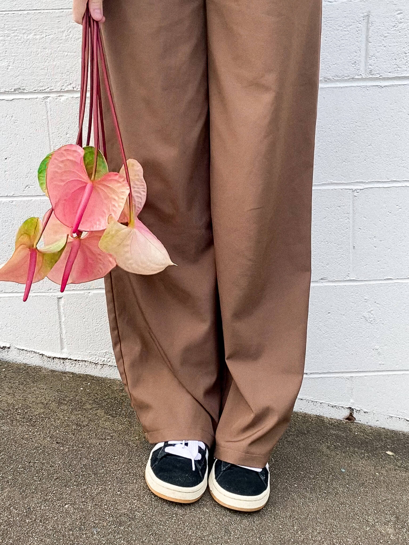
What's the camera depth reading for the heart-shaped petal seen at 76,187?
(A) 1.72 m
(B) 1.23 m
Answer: B
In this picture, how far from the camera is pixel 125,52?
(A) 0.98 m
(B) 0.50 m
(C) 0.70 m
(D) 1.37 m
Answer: D
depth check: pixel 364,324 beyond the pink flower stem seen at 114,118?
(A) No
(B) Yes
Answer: B
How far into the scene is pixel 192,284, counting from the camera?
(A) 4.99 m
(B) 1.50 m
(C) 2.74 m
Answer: B
